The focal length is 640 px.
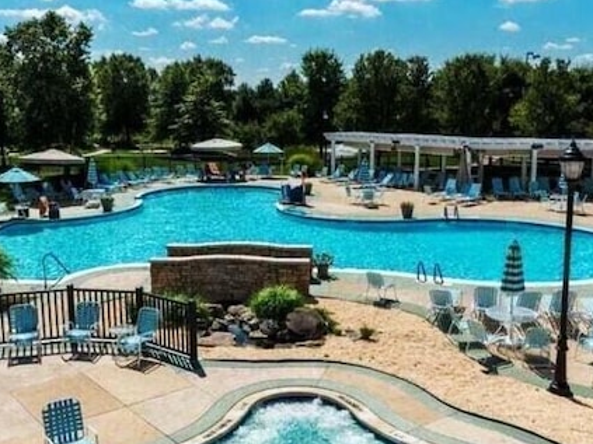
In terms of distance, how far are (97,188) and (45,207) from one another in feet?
21.4

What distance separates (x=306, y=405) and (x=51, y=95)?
2896cm

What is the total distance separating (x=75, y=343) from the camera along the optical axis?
1083 cm

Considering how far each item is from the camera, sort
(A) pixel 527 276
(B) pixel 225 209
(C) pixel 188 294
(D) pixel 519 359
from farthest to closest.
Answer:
(B) pixel 225 209 → (A) pixel 527 276 → (C) pixel 188 294 → (D) pixel 519 359

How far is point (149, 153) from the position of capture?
5721 centimetres

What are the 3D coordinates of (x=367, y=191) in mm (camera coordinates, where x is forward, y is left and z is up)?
(27795, -3123, 1351)

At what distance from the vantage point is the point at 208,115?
46711 millimetres

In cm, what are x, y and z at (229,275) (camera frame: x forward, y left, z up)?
(1431, 151, -119)

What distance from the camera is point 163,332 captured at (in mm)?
11487

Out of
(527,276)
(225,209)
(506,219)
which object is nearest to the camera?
(527,276)

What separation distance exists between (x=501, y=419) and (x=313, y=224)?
16539 mm

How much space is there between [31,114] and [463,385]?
98.4ft

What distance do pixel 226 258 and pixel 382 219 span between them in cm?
1113

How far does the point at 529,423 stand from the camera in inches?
330

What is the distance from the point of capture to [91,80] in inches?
1406

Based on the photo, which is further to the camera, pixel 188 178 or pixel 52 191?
pixel 188 178

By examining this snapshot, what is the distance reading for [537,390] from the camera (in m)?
9.64

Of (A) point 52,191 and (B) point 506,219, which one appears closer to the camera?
(B) point 506,219

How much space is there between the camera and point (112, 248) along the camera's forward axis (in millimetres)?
21264

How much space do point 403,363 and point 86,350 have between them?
17.3 feet

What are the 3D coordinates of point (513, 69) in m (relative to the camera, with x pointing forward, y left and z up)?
(49.98, -17.19, 12.09)

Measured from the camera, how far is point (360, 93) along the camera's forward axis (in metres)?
44.7

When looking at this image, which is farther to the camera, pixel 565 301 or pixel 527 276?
pixel 527 276
